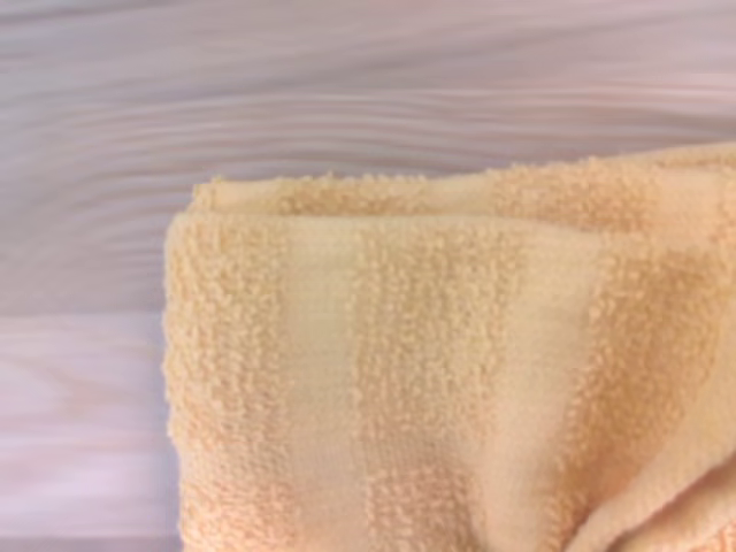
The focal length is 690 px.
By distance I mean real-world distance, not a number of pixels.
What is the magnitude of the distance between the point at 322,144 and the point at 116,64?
0.060 m

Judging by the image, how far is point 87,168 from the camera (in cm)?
18.8

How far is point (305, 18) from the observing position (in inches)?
7.32

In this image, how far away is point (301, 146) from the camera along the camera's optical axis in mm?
185

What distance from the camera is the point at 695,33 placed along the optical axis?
0.183m

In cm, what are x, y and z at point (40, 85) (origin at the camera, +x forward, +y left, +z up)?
(18.9, 9.2, 5.3)

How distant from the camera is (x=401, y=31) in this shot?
0.185 m

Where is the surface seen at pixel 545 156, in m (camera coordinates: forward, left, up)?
(0.183, -0.044, 0.032)

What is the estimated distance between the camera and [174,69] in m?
0.188

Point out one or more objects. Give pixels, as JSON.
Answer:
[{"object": "cloth", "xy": [403, 378]}]

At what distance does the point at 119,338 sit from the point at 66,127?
5.9cm

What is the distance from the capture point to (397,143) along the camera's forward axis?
0.184 meters

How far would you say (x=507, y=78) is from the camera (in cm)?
18.4
